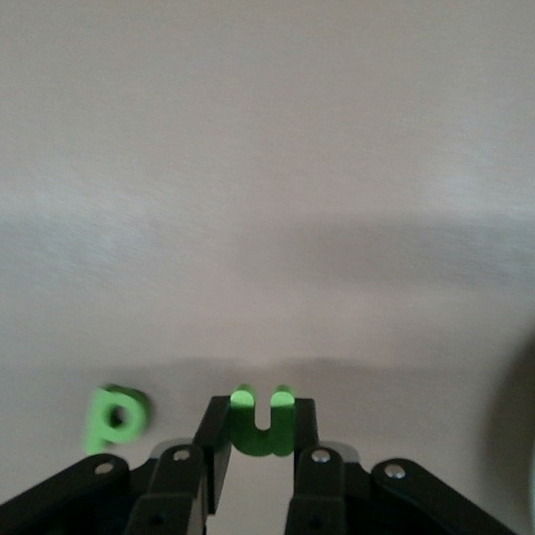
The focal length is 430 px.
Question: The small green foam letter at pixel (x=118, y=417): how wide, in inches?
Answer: about 1.1 in

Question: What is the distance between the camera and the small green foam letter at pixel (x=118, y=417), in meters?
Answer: about 0.203 m

